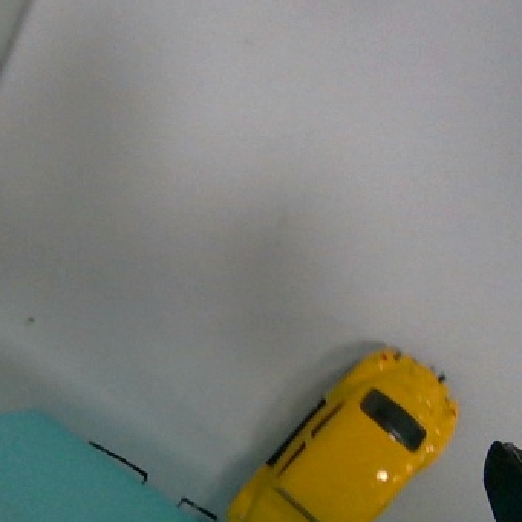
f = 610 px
required vertical fingertip shift to the toy, wrist frame (millimetres; positive means up): -90
the toy observed depth (millimetres): 225
hand lateral shift for the toy (millimetres; use signs: + is right): +55
